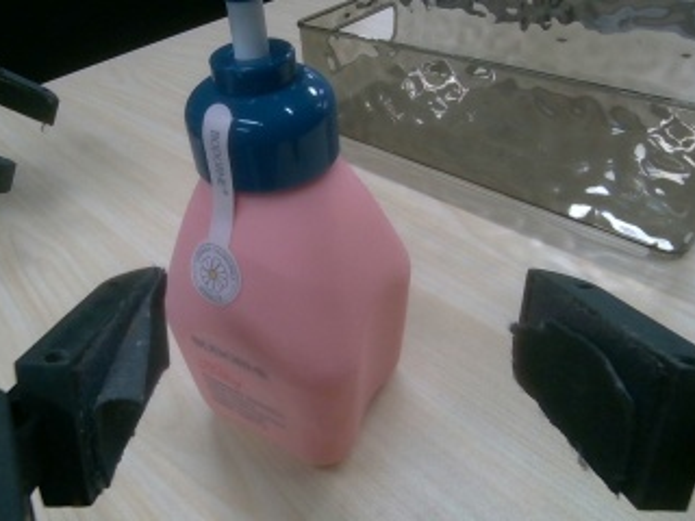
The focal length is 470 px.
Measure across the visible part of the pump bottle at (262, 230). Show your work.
True size ~ 6.7 cm
Opposite edges: (182, 222), (403, 244)
Apparent size = sqrt((403 - 182)**2 + (244 - 222)**2) = 222 px
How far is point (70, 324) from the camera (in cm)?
7.3
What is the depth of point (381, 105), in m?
0.307
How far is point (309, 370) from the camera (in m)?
0.131
